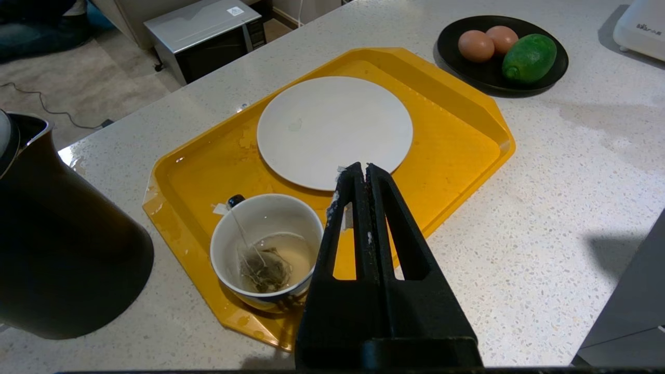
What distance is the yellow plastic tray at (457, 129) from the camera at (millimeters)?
476 mm

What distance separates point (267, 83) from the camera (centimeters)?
53.6 cm

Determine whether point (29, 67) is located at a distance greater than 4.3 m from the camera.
no

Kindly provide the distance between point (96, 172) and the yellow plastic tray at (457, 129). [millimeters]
490 mm

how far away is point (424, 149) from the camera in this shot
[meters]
0.455 m

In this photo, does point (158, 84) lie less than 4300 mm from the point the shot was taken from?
yes

